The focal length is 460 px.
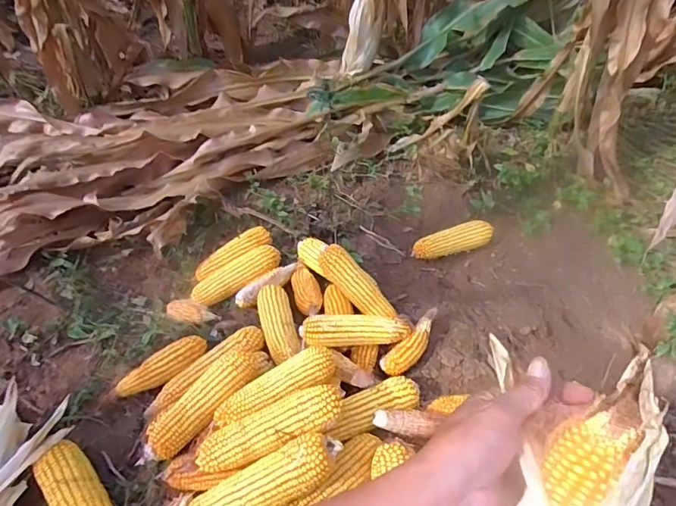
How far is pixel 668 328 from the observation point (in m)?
0.965

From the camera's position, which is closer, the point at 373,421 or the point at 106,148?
the point at 373,421

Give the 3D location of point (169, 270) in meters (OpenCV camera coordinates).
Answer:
(-0.370, 0.039, 0.999)

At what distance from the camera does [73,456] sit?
2.140ft

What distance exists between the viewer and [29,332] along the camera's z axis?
33.91 inches

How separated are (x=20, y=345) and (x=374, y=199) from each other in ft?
2.673

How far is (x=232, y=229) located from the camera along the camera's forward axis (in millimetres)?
1081

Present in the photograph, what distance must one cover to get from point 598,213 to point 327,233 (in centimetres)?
71.4

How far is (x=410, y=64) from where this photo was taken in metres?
1.540

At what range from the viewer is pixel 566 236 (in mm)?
1163

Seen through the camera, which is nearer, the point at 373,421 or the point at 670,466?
the point at 373,421

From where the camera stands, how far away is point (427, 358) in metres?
0.845

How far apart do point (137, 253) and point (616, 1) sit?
4.156 ft

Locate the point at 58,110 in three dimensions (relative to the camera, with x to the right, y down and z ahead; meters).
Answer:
(-1.029, -0.523, 1.677)

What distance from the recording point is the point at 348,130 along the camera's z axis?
1352mm

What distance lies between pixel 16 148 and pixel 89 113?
1.152 feet

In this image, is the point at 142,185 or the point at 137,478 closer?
the point at 137,478

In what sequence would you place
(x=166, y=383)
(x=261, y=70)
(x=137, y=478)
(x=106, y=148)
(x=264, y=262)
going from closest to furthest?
1. (x=137, y=478)
2. (x=166, y=383)
3. (x=264, y=262)
4. (x=106, y=148)
5. (x=261, y=70)

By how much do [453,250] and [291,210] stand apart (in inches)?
15.87

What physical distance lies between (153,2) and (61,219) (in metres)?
1.308

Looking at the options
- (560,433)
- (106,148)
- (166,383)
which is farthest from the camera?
(106,148)

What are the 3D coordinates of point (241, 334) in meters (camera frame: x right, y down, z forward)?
(-0.175, 0.148, 0.825)

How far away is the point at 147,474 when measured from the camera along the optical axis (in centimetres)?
67.9
